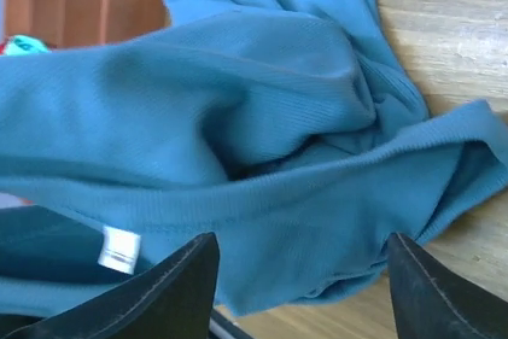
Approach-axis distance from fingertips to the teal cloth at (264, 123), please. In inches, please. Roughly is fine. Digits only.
3

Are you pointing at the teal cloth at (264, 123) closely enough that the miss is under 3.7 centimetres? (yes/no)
yes

